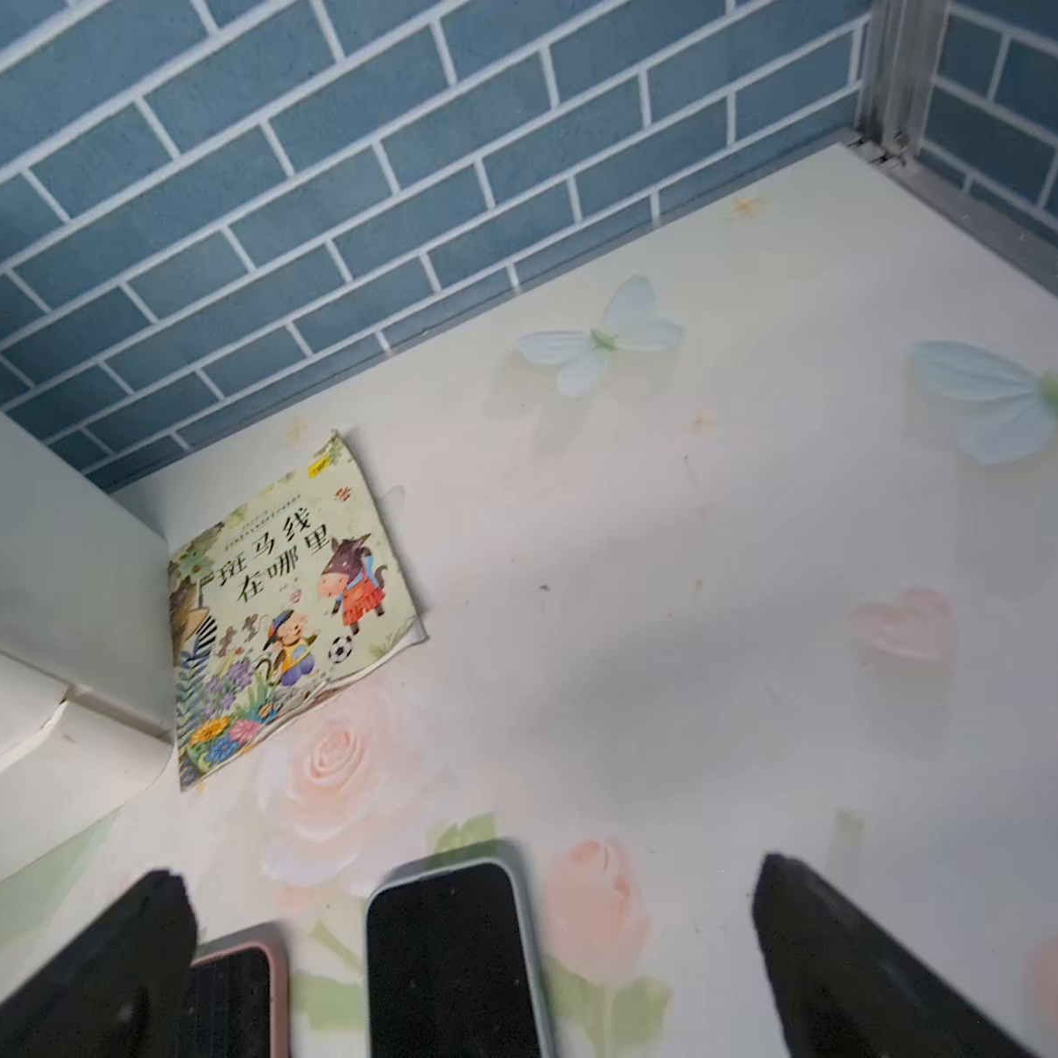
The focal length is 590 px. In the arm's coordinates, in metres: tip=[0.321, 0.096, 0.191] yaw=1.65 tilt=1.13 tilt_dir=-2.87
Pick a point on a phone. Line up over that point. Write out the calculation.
Phone: pixel (451, 945)
Spot straight below the gripper: (633, 967)
Offset right in the image ≈ -0.073 m
Offset up in the image ≈ 0.008 m
Image right, in the arm's axes = (cos(yaw), sin(yaw)) = (cos(1.65), sin(1.65)) = (-0.079, 0.997)
Image up, in the arm's axes = (-sin(yaw), cos(yaw)) = (-0.997, -0.079)
Move = offset right * image right + offset up * image up = -0.073 * (-0.079, 0.997) + 0.008 * (-0.997, -0.079) = (-0.002, -0.073) m
Goal = tip + move = (0.321, 0.096) + (-0.002, -0.073) = (0.319, 0.023) m
Distance to move = sqrt((-0.002)^2 + (-0.073)^2) = 0.073 m
Lined up to begin with (within 0.02 m)? 0.073 >= 0.02, so no
